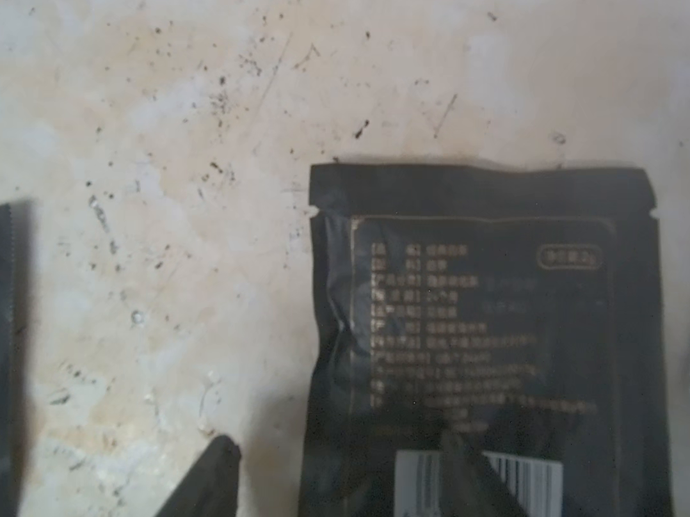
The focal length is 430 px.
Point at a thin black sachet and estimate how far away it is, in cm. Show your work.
Pixel: (489, 290)
Opposite edges: (317, 361), (663, 361)
Size in pixels = 663 - 317 = 346 px
True size ≈ 7.4 cm
Distance = focal length · true size / size in pixels = 430 · 7.4 / 346 = 9.2 cm
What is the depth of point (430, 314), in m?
0.10
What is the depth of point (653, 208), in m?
0.10
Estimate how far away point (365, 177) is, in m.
0.10
